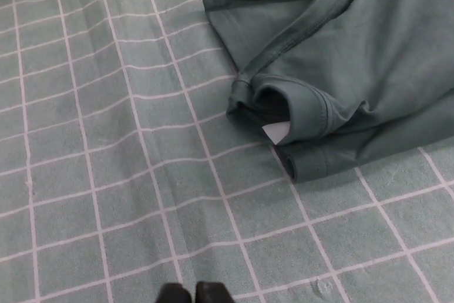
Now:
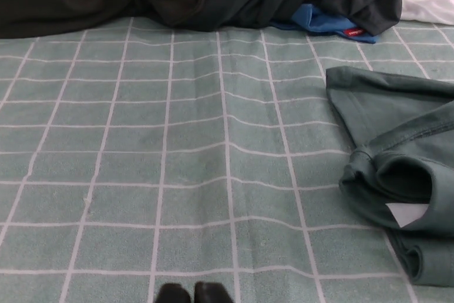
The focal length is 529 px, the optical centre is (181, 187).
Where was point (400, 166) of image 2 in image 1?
[267, 91]
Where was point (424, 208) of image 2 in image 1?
[288, 126]
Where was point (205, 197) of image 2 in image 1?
[125, 153]
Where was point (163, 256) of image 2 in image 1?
[104, 215]
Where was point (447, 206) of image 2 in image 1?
[303, 123]
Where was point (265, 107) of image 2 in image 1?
[157, 45]
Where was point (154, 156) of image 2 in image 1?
[73, 124]
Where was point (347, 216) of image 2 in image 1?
[240, 138]
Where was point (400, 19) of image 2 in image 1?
out of view
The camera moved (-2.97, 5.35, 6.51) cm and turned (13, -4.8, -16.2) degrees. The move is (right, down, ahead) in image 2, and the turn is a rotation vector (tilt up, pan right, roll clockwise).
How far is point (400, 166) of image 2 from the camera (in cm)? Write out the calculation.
Match in image 1: (267, 91)
Lens distortion: small
Corrected for the turn = (267, 91) rotated by (-13, 4.8, 16.2) degrees = (319, 244)
Parallax in x = 319 - 400 = -81 px
Pixels from centre = 319 - 181 = 138 px
Depth = (focal length · move right - pixels from centre · move ahead) / parallax = (529 · (-2.97) - 138 · 6.51) / (-81) = (-1571.13 - 898.38) / (-81) = -2469.51 / (-81) = 30.5 cm
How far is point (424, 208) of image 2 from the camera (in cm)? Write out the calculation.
Match in image 1: (288, 126)
Lens distortion: small
Corrected for the turn = (288, 126) rotated by (-13, 4.8, 16.2) degrees = (332, 285)
Parallax in x = 332 - 424 = -92 px
Pixels from centre = 332 - 181 = 151 px
Depth = (focal length · move right - pixels from centre · move ahead) / parallax = (529 · (-2.97) - 151 · 6.51) / (-92) = (-1571.13 - 983.01) / (-92) = -2554.14 / (-92) = 27.8 cm
